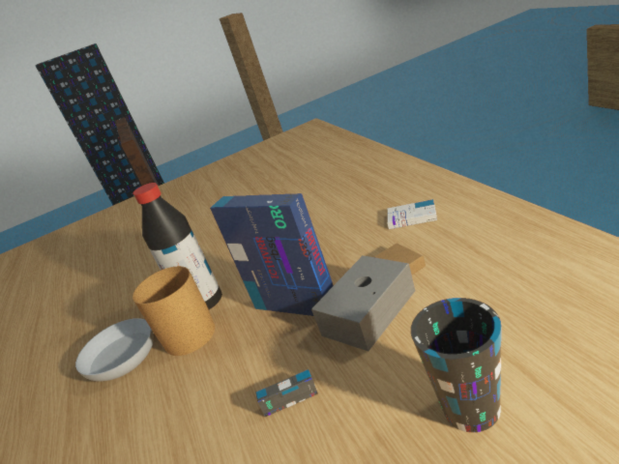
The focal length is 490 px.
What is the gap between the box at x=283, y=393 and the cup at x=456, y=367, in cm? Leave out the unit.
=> 11.6
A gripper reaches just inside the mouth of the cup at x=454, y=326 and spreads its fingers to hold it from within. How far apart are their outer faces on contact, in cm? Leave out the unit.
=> 5.7
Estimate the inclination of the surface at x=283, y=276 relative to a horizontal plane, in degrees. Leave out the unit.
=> 90
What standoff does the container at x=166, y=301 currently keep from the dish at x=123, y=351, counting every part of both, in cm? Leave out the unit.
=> 0.8
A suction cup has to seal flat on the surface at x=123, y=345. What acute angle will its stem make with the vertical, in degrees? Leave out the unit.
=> 0
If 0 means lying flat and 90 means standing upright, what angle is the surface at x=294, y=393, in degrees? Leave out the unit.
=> 90
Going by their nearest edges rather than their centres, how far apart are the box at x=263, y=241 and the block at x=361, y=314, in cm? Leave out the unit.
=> 0.8
